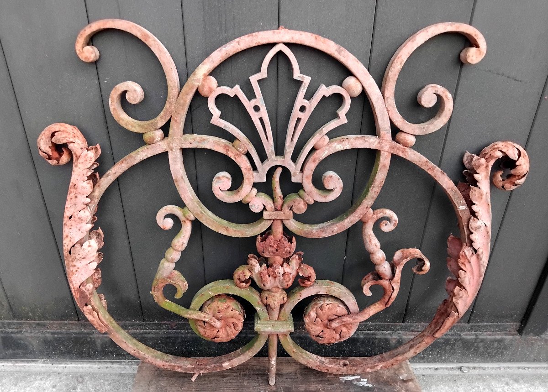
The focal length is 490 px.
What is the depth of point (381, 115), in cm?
95.1
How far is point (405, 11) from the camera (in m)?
0.927
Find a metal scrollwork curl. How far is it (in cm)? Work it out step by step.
Position in the image: (132, 86)
Opposite edges: (99, 20), (163, 124)
Apparent span = sqrt((163 - 99)**2 + (124 - 20)**2) = 122 px
Physical span ~ 23.2 cm
Depth = focal length * physical span / apparent span = 490 * 23.2 / 122 = 93.2 cm
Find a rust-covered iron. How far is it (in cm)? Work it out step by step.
Position in the image: (277, 206)
Opposite edges: (67, 203), (521, 183)
Apparent span = sqrt((521 - 67)**2 + (203 - 183)**2) = 454 px
Physical span ~ 93.0 cm
Depth = focal length * physical span / apparent span = 490 * 93.0 / 454 = 100.4 cm
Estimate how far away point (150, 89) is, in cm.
97.8
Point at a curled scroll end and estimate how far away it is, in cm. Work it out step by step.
Position in the image: (507, 163)
Opposite edges: (496, 142), (518, 186)
Apparent span = sqrt((518 - 496)**2 + (186 - 142)**2) = 49 px
Physical span ~ 10.1 cm
Depth = focal length * physical span / apparent span = 490 * 10.1 / 49 = 101.0 cm
